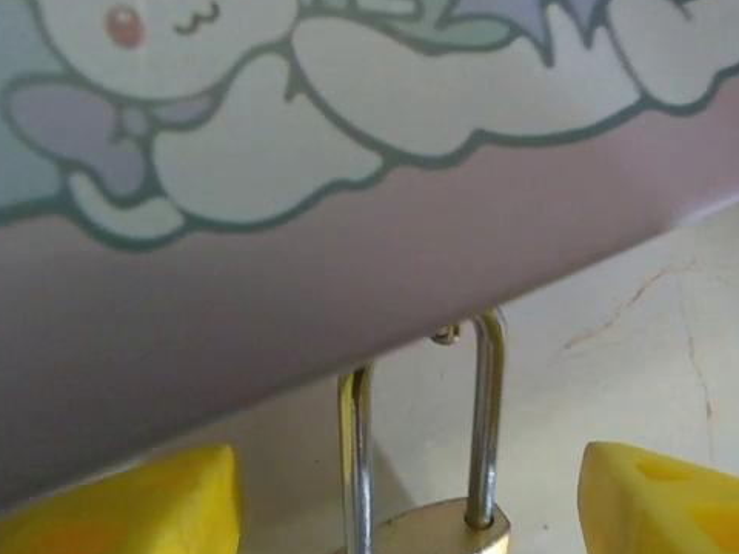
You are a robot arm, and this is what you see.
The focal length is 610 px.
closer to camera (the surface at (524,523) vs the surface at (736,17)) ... surface at (736,17)
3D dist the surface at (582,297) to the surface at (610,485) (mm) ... 58
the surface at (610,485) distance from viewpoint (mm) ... 80
